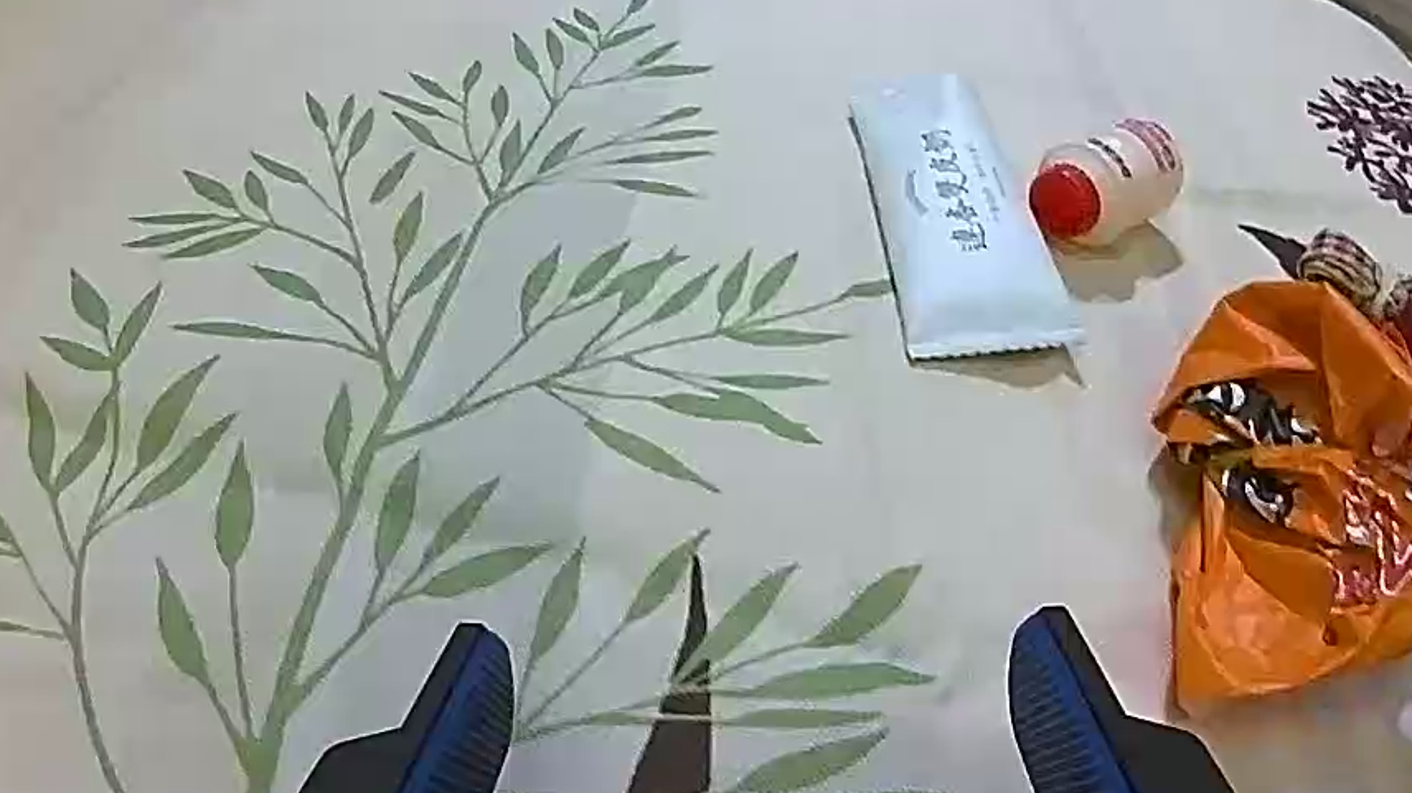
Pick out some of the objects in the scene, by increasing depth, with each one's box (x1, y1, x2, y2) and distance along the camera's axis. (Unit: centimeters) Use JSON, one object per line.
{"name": "white plastic packet", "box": [851, 74, 1082, 359], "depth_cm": 20.8}
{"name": "small bottle with red cap", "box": [1028, 117, 1184, 247], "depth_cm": 21.8}

